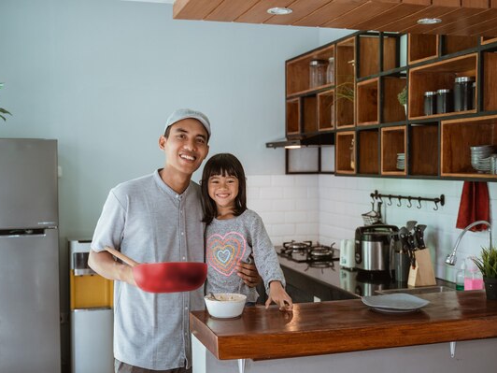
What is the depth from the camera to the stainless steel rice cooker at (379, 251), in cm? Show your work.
Edges: (376, 224), (376, 272)
Real span parallel to the image plane ≈ 32.1 cm
Apparent span = 272 - 224 = 48 px
Focal length ≈ 620 px
Depth = focal length × real span / apparent span = 620 × 32.1 / 48 = 414.6 cm
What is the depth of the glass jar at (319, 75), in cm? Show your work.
Edges: (317, 59), (317, 87)
Real span parallel to the image plane ≈ 23.5 cm
Apparent span = 87 - 59 = 28 px
Depth = focal length × real span / apparent span = 620 × 23.5 / 28 = 520.4 cm
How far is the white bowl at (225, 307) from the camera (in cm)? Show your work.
Edges: (204, 302), (246, 302)
Real span parallel to the image plane ≈ 15.5 cm
Apparent span = 246 - 204 = 42 px
Depth = focal length × real span / apparent span = 620 × 15.5 / 42 = 228.8 cm
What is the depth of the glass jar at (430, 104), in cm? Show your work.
Edges: (430, 90), (429, 115)
Real span parallel to the image plane ≈ 14.5 cm
Apparent span = √((430 - 429)² + (115 - 90)²) = 25 px
Depth = focal length × real span / apparent span = 620 × 14.5 / 25 = 359.6 cm
